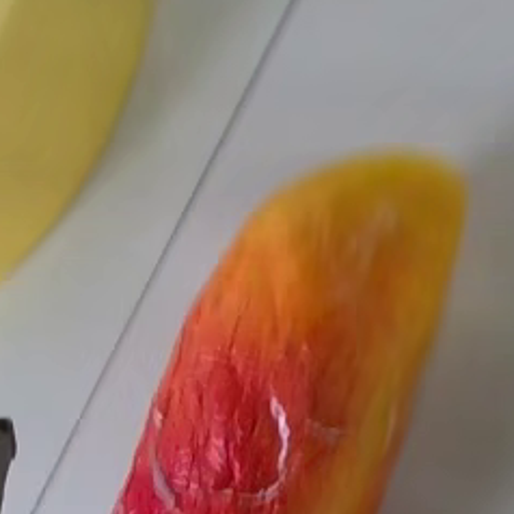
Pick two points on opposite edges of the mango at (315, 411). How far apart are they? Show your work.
Physical span ≈ 5.1 cm
Edges: (169, 358), (401, 442)
Span in pixels = sqrt((401 - 169)^2 + (442 - 358)^2) = 247 px
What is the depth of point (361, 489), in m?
0.166
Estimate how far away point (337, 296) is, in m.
0.161
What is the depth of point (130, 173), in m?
0.276
